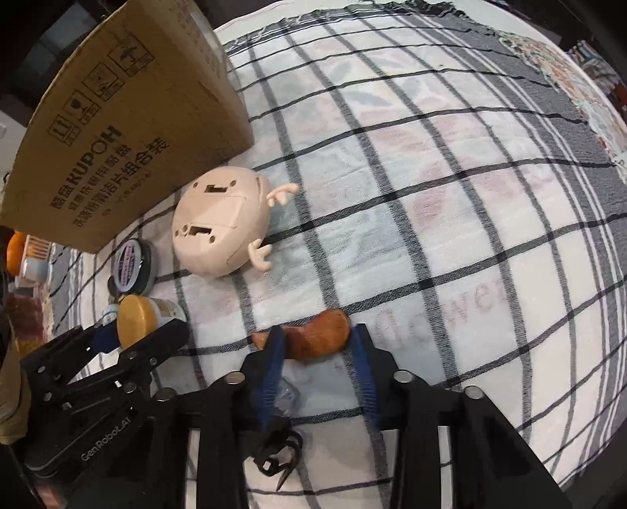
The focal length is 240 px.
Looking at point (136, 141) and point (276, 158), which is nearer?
point (136, 141)

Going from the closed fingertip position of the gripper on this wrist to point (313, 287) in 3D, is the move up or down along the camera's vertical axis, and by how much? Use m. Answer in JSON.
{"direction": "up", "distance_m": 0.026}

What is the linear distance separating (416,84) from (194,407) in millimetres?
255

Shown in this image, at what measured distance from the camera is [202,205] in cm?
12.4

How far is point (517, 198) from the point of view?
11.8cm

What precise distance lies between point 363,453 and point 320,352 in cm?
7.3

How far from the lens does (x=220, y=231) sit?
11.5 centimetres

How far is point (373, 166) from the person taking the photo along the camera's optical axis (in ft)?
0.467

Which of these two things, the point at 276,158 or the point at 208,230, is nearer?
the point at 208,230

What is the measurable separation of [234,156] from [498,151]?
20.4cm

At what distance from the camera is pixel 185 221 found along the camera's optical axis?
12.6 cm

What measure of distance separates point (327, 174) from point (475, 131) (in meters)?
0.123

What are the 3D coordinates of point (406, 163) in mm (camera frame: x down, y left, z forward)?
(-69, -58, 138)

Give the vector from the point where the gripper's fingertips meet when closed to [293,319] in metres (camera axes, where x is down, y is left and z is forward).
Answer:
(-0.008, 0.015, 0.006)

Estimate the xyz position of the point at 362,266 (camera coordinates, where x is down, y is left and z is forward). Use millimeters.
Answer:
(-2, -25, 133)

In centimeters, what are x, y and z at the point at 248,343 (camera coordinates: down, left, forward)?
(4.5, 4.2, 13.9)

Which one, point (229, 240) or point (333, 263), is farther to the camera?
point (333, 263)

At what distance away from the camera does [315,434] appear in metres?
0.120

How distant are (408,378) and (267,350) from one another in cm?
6.1

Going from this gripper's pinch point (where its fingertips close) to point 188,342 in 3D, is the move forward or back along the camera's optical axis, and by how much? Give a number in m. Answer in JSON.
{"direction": "forward", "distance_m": 0.019}

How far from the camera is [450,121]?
0.450 ft

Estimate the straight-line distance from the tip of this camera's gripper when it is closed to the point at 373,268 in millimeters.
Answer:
48

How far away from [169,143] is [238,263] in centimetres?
10.0

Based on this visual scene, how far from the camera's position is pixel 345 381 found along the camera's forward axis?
12.4cm

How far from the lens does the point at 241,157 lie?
0.544ft
